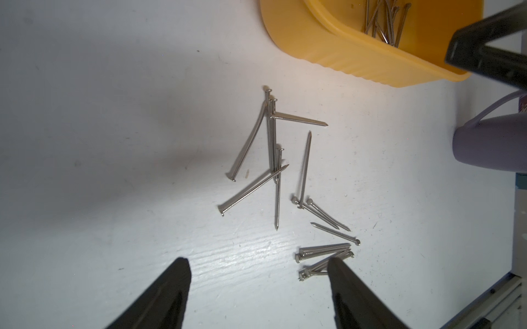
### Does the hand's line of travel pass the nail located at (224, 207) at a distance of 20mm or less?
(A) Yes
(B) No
(B) No

